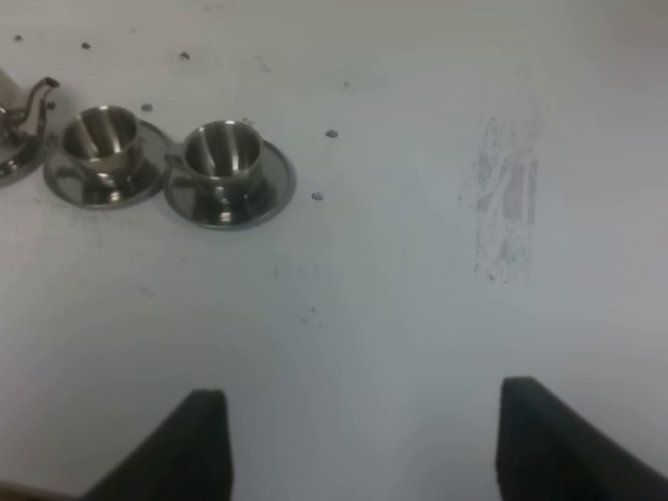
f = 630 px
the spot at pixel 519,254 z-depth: 0.445m
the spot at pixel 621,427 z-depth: 0.370m
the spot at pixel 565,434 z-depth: 0.094m
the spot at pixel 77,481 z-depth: 0.349m
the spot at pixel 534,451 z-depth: 0.101m
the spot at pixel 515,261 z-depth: 0.441m
